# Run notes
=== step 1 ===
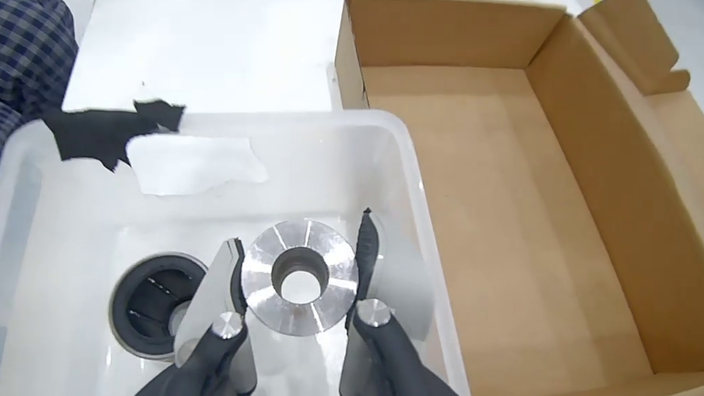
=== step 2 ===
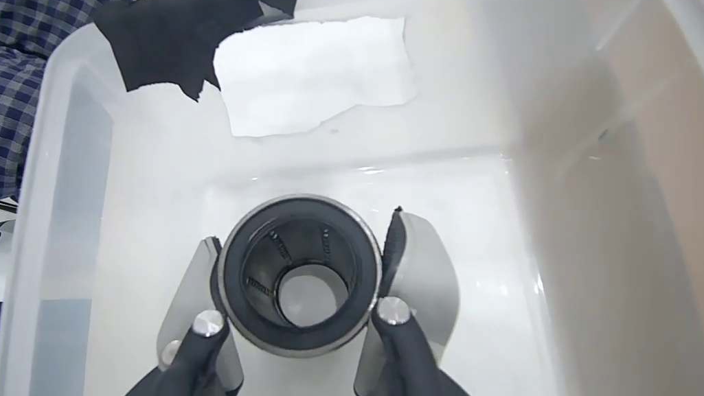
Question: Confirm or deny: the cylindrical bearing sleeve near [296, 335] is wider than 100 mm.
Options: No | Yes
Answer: No

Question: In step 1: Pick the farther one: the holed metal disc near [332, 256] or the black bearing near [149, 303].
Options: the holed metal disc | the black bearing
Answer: the black bearing

